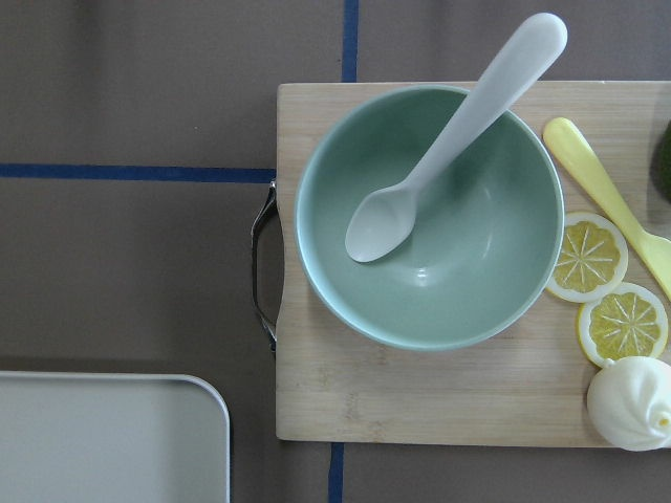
The green bowl at column 428, row 215 has a depth from the camera of 11.7 in.
In this photo, of point column 215, row 221 and point column 457, row 280, the one closer to the camera is point column 457, row 280.
The estimated depth of the wooden board at column 419, row 402 from the camera is 12.8 in.
The segment joining the green bowl at column 428, row 215 and the wooden board at column 419, row 402 has a length of 5.0 in.
